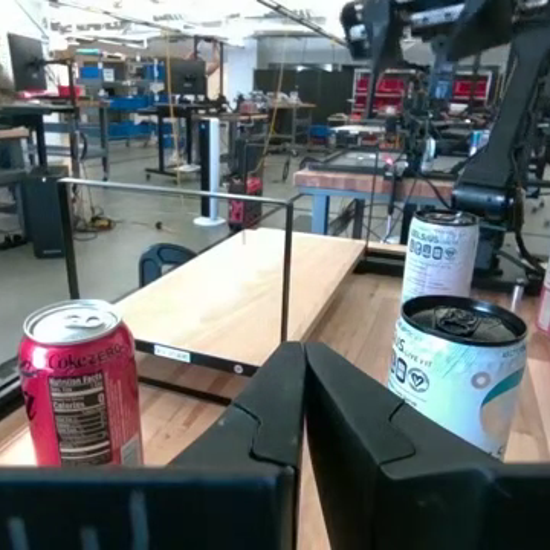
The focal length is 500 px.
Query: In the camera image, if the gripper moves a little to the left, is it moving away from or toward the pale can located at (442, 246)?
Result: away from
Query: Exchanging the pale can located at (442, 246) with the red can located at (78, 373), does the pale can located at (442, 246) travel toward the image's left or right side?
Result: left
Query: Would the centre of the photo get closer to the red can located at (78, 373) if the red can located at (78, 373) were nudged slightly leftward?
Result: no
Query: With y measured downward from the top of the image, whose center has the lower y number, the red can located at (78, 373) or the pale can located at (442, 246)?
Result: the pale can
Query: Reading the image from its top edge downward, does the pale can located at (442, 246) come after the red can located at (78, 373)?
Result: no
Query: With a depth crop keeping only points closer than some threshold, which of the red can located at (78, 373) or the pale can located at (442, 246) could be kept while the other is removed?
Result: the red can
